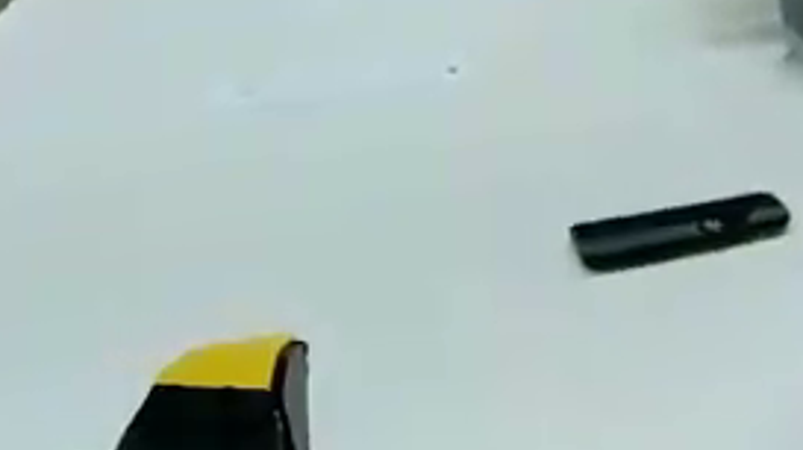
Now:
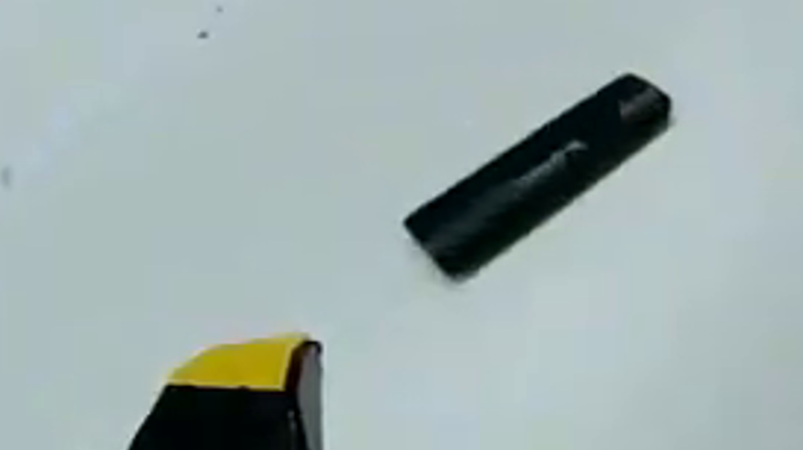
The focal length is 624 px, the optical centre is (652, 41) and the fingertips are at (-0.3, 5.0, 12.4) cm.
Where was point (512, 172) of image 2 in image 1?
[658, 223]
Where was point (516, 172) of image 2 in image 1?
[660, 224]
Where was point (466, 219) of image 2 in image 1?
[614, 241]
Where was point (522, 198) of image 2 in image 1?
[659, 243]
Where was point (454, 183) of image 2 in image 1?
[613, 217]
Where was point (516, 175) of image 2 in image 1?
[660, 225]
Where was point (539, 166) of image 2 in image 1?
[679, 226]
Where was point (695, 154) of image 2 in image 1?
[802, 255]
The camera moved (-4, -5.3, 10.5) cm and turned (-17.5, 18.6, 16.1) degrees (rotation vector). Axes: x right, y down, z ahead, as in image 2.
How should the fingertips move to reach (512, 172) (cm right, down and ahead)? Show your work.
In image 1: (658, 223)
Lens distortion: small
Corrected for the turn = (658, 223) rotated by (17.5, -18.6, -16.1) degrees = (479, 52)
Parallax in y = 52 - 172 = -120 px
Pixels from centre = 52 - 41 = 11 px
Depth = (focal length * move down - pixels from centre * move ahead) / parallax = (624 * (-5.3) - 11 * 10.5) / (-120) = (-3307.2 - 115.5) / (-120) = -3422.7 / (-120) = 28.5 cm
Right of the camera: about -6.6 cm
Down from the camera: about 6.2 cm
Offset = (right, down, depth) - fingertips = (-6.6, 6.2, 28.5) - (-0.3, 5.0, 12.4) = (-6.3, 1.2, 16.1) cm
Between the fingers? no
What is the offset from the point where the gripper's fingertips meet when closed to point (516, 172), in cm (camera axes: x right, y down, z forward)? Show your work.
In image 1: (660, 224)
Lens distortion: small
Corrected for the turn = (660, 224) rotated by (17.5, -18.6, -16.1) degrees = (481, 52)
Parallax in y = 52 - 172 = -120 px
Pixels from centre = 52 - 41 = 11 px
Depth = (focal length * move down - pixels from centre * move ahead) / parallax = (624 * (-5.3) - 11 * 10.5) / (-120) = (-3307.2 - 115.5) / (-120) = -3422.7 / (-120) = 28.5 cm
Right of the camera: about -6.4 cm
Down from the camera: about 6.2 cm
Offset = (right, down, depth) - fingertips = (-6.4, 6.2, 28.5) - (-0.3, 5.0, 12.4) = (-6.1, 1.2, 16.1) cm
Between the fingers? no
